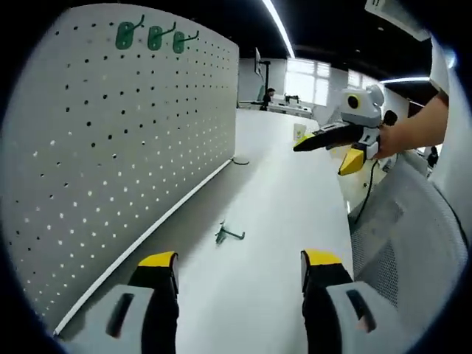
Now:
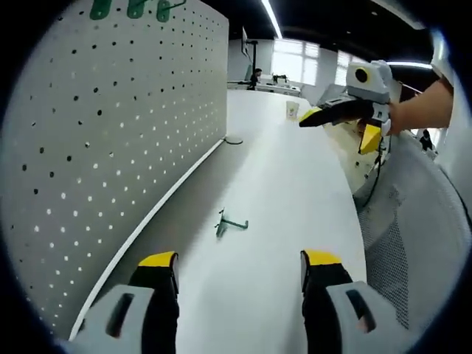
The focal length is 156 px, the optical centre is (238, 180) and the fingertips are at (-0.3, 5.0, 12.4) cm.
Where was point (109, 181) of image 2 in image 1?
[116, 196]
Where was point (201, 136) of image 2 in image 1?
[211, 156]
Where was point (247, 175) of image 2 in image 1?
[251, 193]
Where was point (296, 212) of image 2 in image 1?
[292, 225]
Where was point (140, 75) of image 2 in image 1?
[159, 101]
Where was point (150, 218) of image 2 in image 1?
[151, 233]
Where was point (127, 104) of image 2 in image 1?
[147, 126]
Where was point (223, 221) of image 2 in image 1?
[223, 231]
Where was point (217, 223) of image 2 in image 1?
[217, 232]
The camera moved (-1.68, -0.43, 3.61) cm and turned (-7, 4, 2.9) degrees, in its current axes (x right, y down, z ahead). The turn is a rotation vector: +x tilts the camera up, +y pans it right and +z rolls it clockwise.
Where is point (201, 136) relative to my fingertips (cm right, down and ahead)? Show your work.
Match in image 1: (211, 156)
Lens distortion: small
With the camera's turn undone = (211, 156) rotated by (7, -4, -2.9) degrees = (197, 137)
Disparity in x = 197 - 201 = -4 px, too small to triangulate
Estimated depth ≈ 33.1 cm
Right of the camera ≈ -8.1 cm
Down from the camera ≈ -9.7 cm
From the fingertips = (right, down, depth) - fingertips = (-8.1, -9.7, 33.1) - (-0.3, 5.0, 12.4) = (-7.8, -14.7, 20.7) cm
Between the fingers? no
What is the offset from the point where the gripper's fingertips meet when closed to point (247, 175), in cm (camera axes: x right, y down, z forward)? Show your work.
Match in image 1: (251, 193)
Lens distortion: small
With the camera's turn undone = (251, 193) rotated by (7, -4, -2.9) degrees = (240, 174)
Disparity in x = 240 - 247 = -7 px, too small to triangulate
Estimated depth ≈ 32.2 cm
Right of the camera = (x - centre x) * depth / focal length = (247 - 238) * 32.2 / 156 = 1.9 cm
Down from the camera = (y - centre y) * depth / focal length = (175 - 180) * 32.2 / 156 = -1.0 cm
From the fingertips = (right, down, depth) - fingertips = (1.9, -1.0, 32.2) - (-0.3, 5.0, 12.4) = (2.2, -6.0, 19.8) cm
Between the fingers? no
